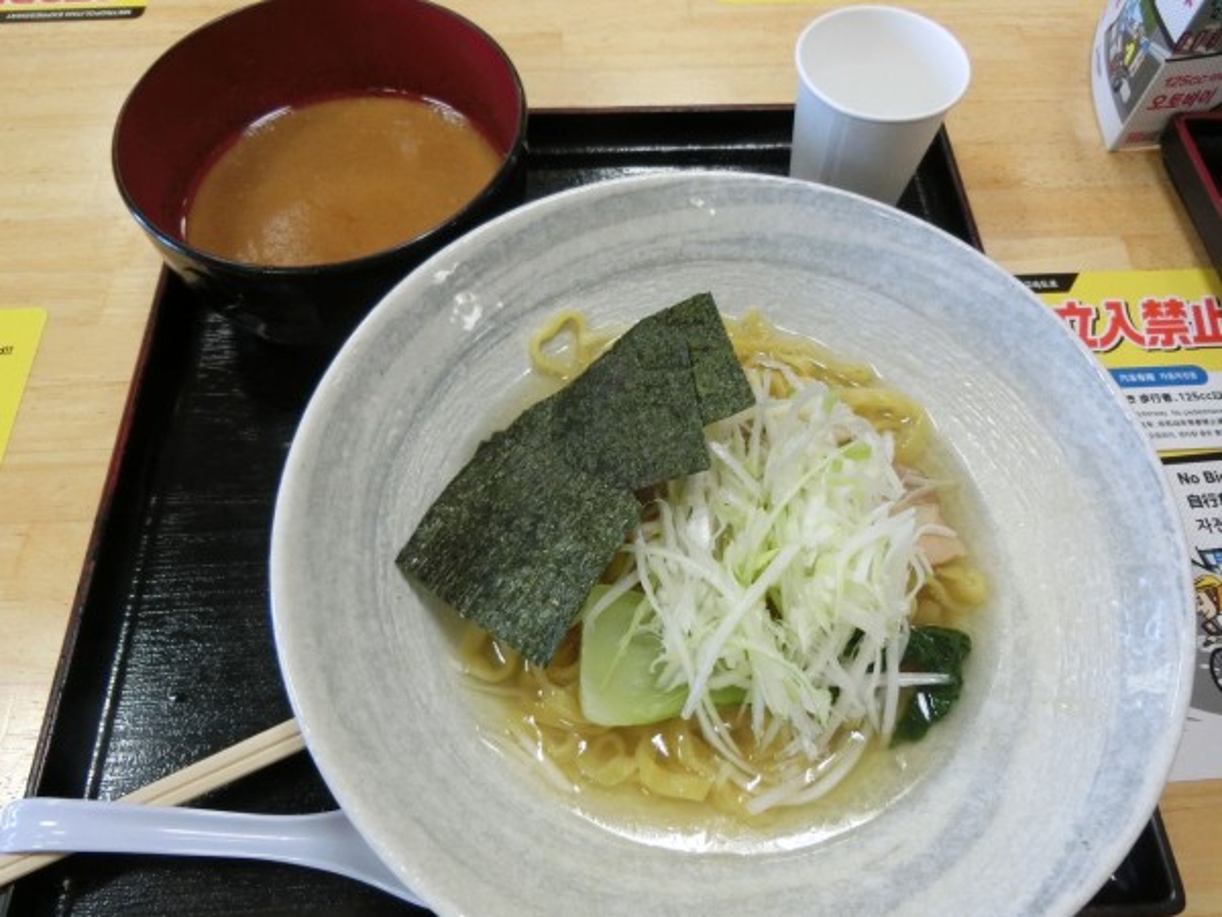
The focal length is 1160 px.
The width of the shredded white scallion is 78 millimetres.
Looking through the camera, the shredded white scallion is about 289 millimetres away.
